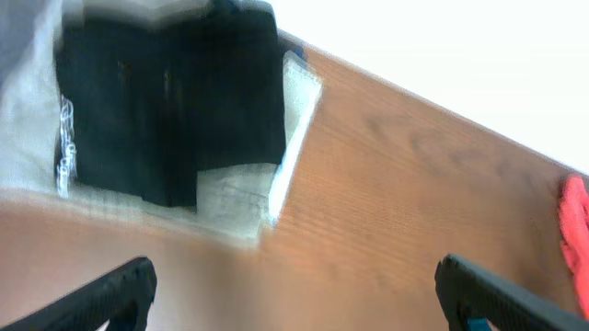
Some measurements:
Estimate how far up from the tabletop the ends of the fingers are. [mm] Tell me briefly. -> The drop is 297 millimetres.
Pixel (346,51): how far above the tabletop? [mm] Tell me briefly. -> It's 32 millimetres up.
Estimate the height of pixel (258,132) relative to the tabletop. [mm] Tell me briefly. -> It's 93 millimetres up.
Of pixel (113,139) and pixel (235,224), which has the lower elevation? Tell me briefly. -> It's pixel (235,224).
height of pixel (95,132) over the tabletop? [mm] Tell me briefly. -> Its height is 77 millimetres.
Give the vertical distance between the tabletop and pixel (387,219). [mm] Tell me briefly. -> Its height is 0 millimetres.
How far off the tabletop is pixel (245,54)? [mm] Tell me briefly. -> Its height is 116 millimetres.
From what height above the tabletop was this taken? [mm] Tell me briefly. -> The camera is at 389 millimetres.
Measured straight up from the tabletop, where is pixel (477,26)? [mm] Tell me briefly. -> Its height is 181 millimetres.
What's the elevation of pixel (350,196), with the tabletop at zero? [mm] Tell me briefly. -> It's 0 millimetres up.
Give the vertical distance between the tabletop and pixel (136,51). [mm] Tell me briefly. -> Its height is 107 millimetres.
